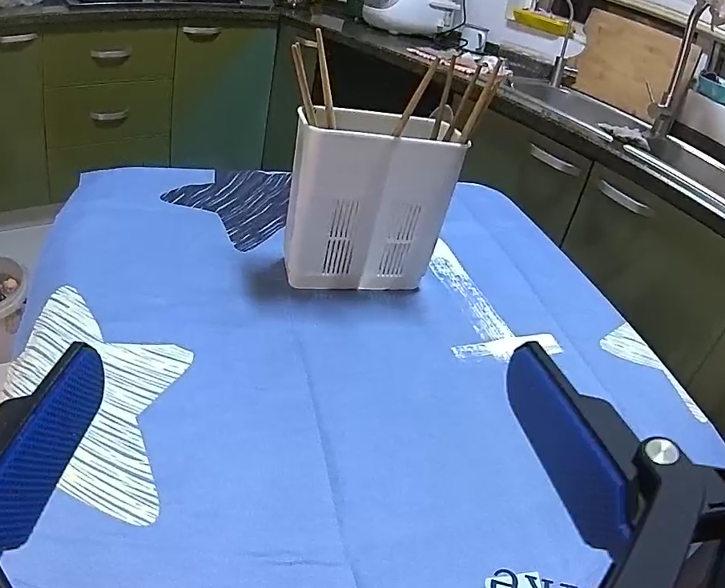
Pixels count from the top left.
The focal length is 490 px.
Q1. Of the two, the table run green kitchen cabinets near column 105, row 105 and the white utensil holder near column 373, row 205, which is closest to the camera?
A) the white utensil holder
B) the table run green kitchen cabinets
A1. A

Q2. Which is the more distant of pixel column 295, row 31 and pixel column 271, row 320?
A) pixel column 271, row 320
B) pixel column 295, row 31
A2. B

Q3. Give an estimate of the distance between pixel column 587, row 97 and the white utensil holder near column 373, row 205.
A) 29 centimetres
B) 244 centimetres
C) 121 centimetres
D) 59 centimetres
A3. C

